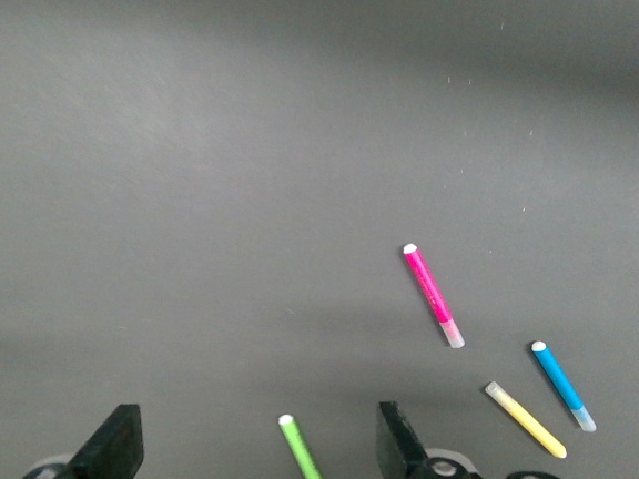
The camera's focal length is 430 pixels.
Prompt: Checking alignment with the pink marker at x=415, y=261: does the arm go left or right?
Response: Right

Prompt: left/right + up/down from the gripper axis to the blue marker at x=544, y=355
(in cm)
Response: 30.4 cm to the right, then 6.3 cm down

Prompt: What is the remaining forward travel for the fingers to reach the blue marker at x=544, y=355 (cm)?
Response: ~32.1 cm

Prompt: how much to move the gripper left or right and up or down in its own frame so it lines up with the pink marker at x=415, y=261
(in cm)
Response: 14.9 cm to the right, then 4.6 cm up

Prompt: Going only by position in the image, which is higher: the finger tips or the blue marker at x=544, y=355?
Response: The blue marker at x=544, y=355

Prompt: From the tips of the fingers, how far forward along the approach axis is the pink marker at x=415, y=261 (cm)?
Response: ~30.8 cm

